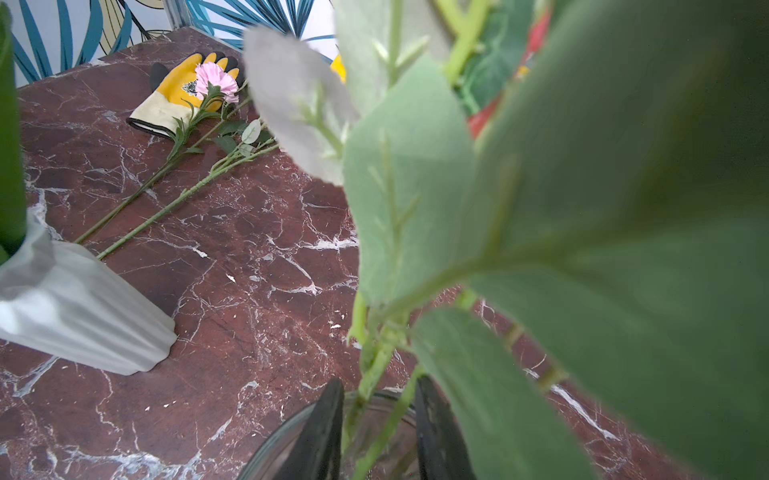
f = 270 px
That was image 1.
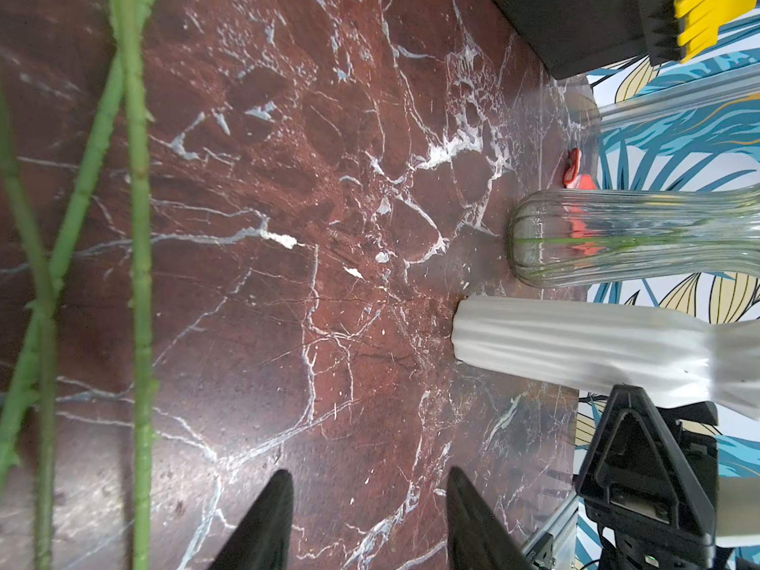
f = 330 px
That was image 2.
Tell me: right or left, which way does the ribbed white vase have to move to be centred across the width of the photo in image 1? right
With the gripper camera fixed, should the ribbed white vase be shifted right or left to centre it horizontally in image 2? left
